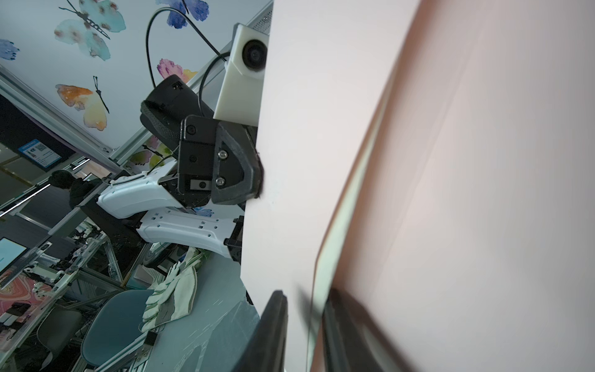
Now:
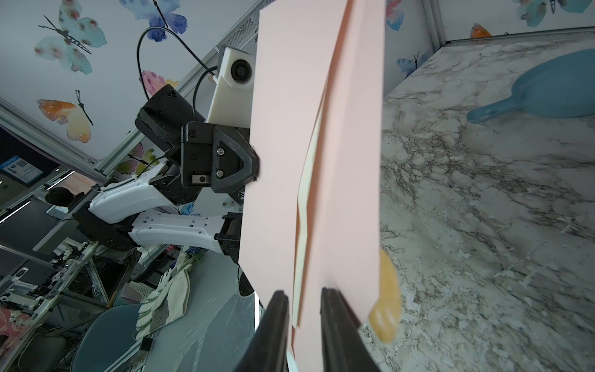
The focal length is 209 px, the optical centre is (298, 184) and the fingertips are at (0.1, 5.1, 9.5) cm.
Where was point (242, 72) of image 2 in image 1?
[256, 56]
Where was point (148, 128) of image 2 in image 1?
[150, 124]
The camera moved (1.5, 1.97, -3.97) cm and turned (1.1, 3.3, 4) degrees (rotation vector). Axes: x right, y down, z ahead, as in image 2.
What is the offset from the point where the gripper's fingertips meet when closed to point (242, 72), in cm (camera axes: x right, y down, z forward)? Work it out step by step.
Match in image 1: (256, 56)
Lens distortion: small
Without the rotation = (256, 56) rotated by (-1.1, -3.3, -4) degrees = (235, 63)
Disparity in y = 63 - 72 = -9 px, too small to triangulate
Depth ~ 19.7 cm
Right of the camera ~ -5.4 cm
Down from the camera ~ -9.9 cm
Offset = (right, down, depth) - fingertips = (-5.4, -9.9, 19.7) - (0.1, 5.1, 9.5) = (-5.5, -15.0, 10.2) cm
Would closing now pinch that exact spot? no
